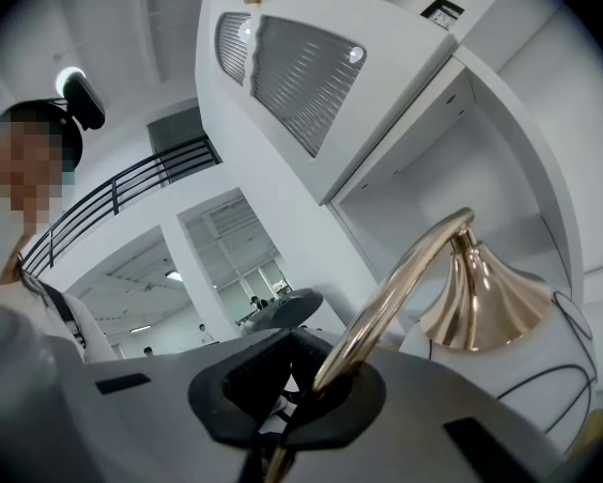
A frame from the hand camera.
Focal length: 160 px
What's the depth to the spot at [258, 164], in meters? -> 1.142
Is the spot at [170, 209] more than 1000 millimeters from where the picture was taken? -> yes
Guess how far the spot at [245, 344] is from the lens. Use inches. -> 3.0
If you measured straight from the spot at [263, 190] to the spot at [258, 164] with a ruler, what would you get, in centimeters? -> 22.0
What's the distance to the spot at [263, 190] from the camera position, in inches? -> 50.3
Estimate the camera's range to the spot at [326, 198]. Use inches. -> 11.4
